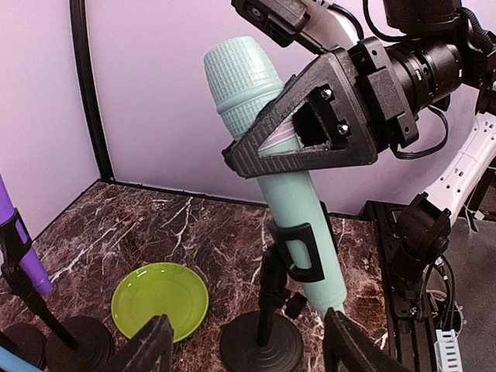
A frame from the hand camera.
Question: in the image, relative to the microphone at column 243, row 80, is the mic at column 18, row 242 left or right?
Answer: left

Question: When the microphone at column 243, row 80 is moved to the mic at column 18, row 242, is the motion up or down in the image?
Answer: down

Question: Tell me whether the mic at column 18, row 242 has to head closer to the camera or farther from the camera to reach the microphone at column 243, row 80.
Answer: closer

